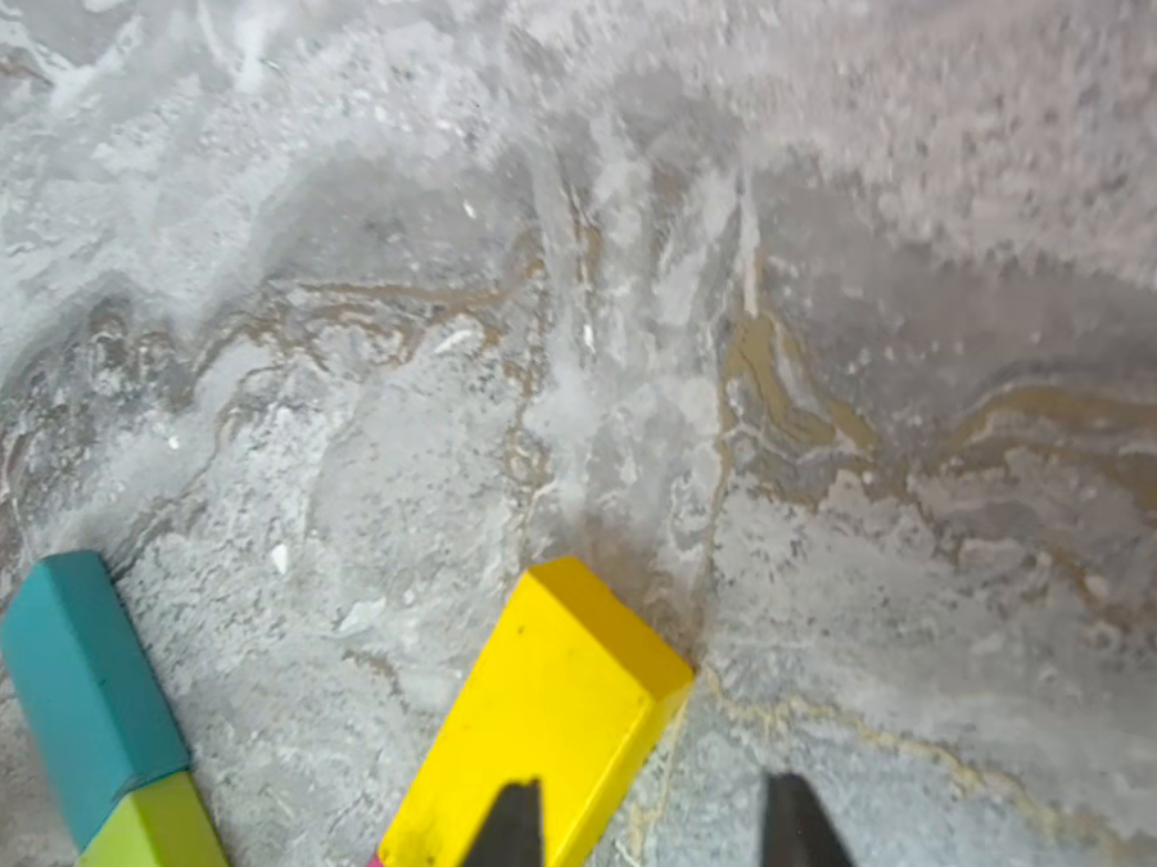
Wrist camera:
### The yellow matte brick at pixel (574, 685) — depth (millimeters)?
139 millimeters

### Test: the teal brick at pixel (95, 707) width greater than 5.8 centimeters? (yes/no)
No

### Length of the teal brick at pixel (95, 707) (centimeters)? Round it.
6 centimeters

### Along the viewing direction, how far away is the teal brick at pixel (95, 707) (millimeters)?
200 millimeters

